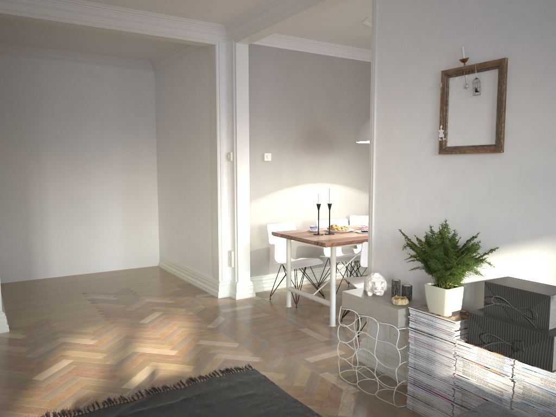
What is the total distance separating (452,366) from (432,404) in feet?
0.90

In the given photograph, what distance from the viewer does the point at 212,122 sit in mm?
5044

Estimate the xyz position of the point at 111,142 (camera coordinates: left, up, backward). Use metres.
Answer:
(2.18, 0.96, -6.31)

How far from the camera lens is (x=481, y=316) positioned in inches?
91.3

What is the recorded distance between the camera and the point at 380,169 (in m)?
3.19

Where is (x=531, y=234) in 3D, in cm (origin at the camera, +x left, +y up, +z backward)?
(-124, -9, -235)

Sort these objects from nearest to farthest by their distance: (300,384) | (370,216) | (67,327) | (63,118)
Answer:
(300,384) → (370,216) → (67,327) → (63,118)

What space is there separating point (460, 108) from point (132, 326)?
3.14m

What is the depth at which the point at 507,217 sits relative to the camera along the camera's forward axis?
8.04 feet

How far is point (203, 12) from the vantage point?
174 inches

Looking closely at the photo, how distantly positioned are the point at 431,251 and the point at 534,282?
0.50 metres

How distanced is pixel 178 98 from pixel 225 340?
128 inches

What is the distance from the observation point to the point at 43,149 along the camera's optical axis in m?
5.89

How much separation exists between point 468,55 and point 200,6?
8.43 ft

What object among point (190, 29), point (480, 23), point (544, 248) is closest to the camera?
point (544, 248)

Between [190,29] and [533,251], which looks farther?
[190,29]

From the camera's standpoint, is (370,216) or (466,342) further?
(370,216)

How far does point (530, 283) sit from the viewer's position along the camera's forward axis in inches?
90.6

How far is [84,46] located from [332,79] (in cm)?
293

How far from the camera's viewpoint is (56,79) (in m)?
5.90

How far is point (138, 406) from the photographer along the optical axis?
276 cm

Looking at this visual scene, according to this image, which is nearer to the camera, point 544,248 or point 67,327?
point 544,248

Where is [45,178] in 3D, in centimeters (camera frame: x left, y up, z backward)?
(286, 46, -593)
